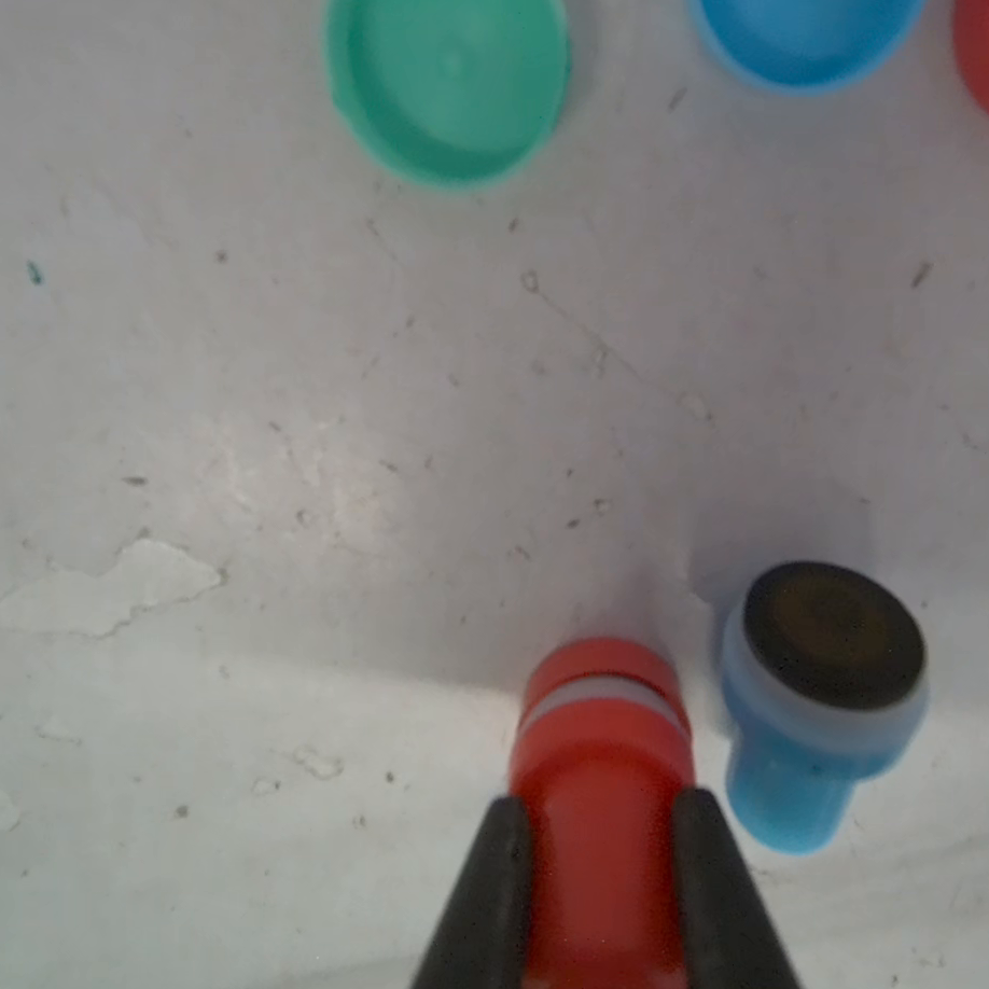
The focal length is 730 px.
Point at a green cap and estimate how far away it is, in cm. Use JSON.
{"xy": [448, 45], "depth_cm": 8.3}
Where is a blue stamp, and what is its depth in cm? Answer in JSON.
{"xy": [817, 684], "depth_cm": 9.5}
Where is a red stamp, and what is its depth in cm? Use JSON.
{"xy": [599, 740], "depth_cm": 9.0}
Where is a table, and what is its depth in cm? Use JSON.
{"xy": [23, 350], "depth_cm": 9.4}
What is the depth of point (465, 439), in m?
0.101
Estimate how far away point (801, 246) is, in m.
0.094
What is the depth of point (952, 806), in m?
0.127
